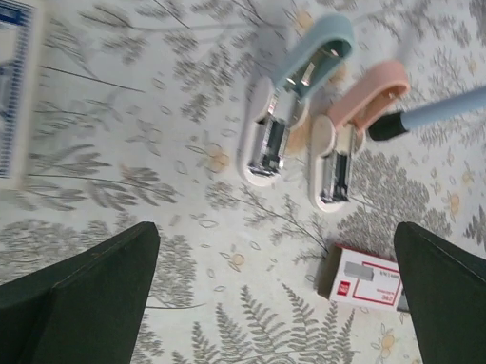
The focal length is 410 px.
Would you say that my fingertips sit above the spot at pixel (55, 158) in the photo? No.
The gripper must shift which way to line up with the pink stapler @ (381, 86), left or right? In this image, the pink stapler @ (381, 86) sits on the gripper's right.
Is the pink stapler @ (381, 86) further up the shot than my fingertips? Yes.
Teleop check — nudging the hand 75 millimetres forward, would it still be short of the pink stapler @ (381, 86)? yes
